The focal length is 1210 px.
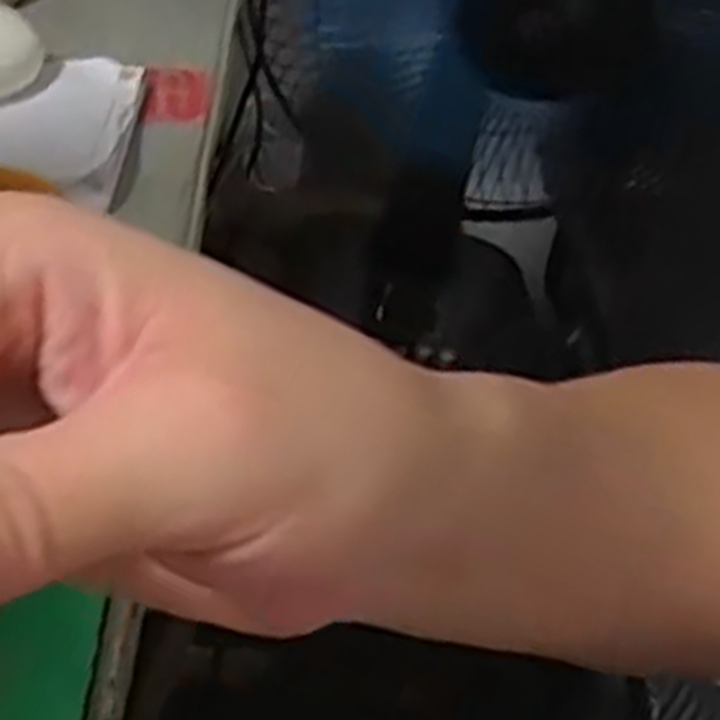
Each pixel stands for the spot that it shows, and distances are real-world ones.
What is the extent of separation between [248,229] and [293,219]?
0.206ft

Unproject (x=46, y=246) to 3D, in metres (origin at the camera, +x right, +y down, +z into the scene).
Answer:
(-0.044, -0.016, 0.166)

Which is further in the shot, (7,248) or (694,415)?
(694,415)

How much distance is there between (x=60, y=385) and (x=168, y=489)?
0.027 metres

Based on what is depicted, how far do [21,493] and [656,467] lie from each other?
0.183m

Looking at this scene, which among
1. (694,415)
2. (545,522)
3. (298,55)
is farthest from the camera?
(298,55)

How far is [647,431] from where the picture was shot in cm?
30.8

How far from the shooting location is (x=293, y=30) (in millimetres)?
715

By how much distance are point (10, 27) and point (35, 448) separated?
1.396ft

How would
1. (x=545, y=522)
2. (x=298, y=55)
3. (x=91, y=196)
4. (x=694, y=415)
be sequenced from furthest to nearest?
(x=298, y=55) > (x=91, y=196) > (x=694, y=415) > (x=545, y=522)

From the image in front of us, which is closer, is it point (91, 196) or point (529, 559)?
point (529, 559)

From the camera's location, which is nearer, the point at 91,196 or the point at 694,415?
the point at 694,415

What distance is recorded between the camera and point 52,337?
168 millimetres

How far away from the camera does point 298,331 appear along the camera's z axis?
19.0cm

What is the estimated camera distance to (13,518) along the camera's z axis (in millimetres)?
146

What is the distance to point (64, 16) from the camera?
2.035ft

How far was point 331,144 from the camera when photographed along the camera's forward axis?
0.840 m

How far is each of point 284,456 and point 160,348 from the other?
2.4cm

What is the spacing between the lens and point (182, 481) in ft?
0.511

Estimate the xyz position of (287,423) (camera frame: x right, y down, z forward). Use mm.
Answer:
(-10, 8, 162)

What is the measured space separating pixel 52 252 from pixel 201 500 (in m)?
0.041

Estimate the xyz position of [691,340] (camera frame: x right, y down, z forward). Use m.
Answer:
(0.360, -0.022, 1.350)

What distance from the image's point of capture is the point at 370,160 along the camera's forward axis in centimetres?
84.7
